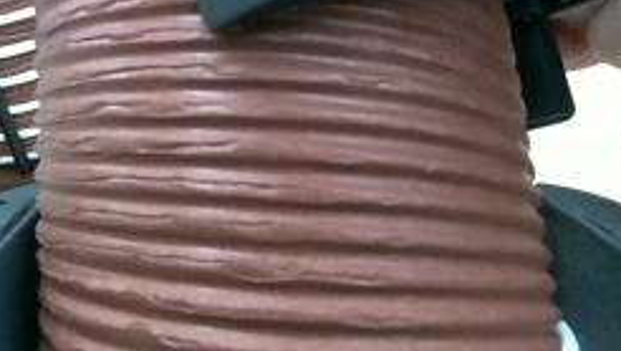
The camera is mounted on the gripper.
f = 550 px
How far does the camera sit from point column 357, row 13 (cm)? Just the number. 5.6
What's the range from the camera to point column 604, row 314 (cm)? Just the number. 7.1
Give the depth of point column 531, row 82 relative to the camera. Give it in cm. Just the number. 13.1
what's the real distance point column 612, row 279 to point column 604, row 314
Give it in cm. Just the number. 0.5
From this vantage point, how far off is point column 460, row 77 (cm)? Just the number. 6.4
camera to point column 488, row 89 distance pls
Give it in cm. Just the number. 6.7
